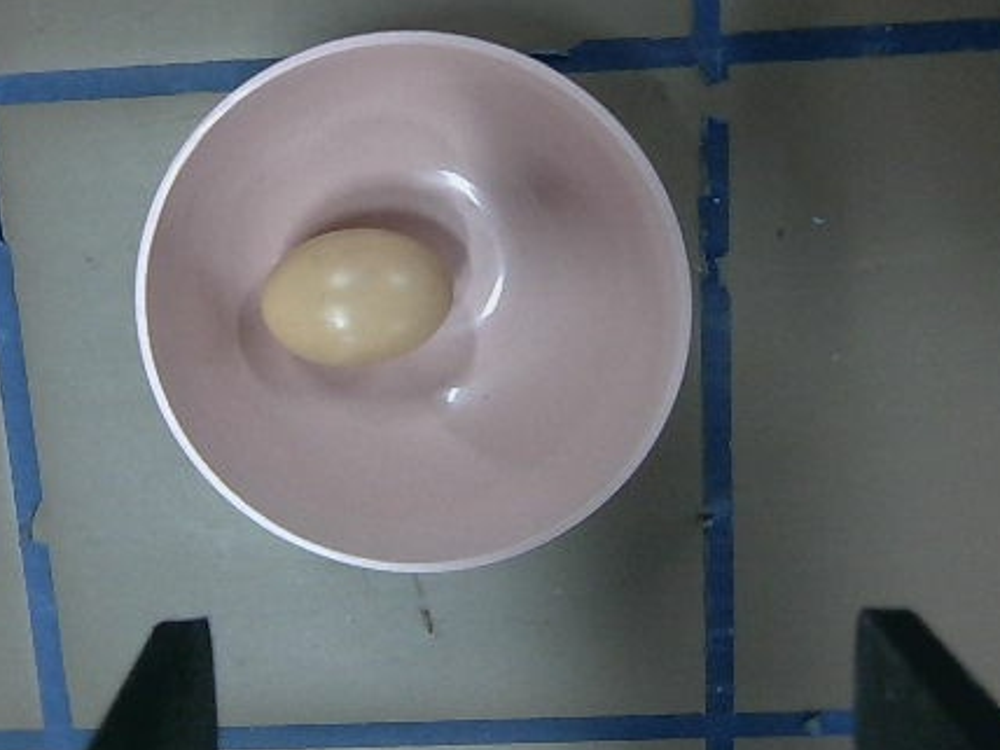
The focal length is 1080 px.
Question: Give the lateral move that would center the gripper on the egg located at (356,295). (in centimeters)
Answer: Around 3.8 centimeters left.

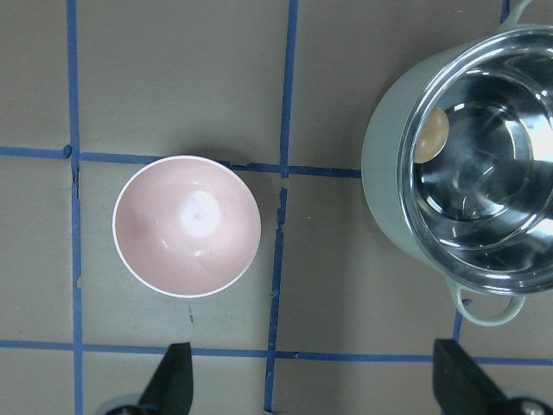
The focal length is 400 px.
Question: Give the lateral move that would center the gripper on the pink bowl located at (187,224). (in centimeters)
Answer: Around 11.9 centimeters left.

